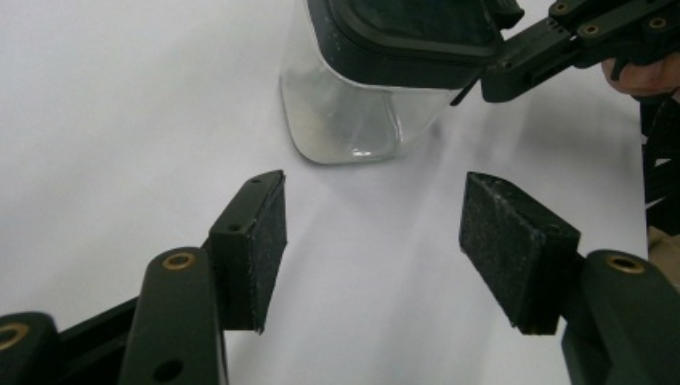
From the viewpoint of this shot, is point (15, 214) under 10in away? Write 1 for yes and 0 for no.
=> 1
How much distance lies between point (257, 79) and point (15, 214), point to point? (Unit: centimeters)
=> 12.9cm
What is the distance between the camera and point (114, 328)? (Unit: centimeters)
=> 6.4cm
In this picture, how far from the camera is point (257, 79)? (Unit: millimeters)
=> 204mm
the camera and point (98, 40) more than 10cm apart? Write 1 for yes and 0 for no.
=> 1
